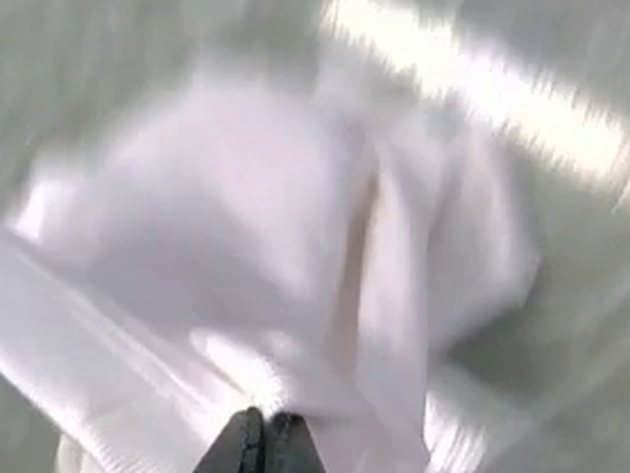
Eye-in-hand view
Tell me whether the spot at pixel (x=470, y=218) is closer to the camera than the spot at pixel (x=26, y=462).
yes
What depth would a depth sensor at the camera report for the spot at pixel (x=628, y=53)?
around 36cm
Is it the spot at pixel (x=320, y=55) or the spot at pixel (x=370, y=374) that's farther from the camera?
the spot at pixel (x=320, y=55)
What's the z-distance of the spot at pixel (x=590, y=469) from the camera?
around 35cm
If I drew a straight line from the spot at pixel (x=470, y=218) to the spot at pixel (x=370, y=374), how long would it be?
around 9cm
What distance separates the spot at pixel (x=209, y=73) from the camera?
around 46cm
